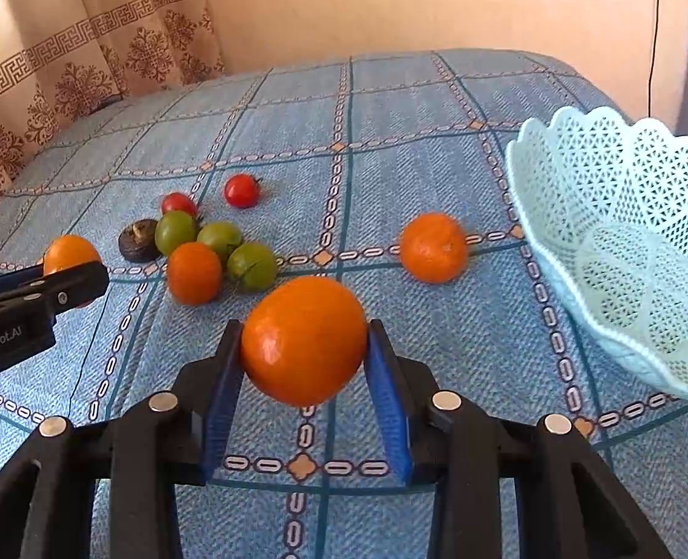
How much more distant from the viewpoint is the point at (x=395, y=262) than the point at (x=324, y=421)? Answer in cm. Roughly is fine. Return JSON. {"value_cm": 6}
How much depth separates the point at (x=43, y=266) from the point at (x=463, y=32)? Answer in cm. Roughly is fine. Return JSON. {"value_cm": 75}
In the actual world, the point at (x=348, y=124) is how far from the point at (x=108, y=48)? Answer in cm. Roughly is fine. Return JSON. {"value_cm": 62}
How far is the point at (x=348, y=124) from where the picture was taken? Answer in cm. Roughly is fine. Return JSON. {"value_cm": 34}
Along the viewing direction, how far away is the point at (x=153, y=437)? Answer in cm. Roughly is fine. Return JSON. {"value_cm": 6}
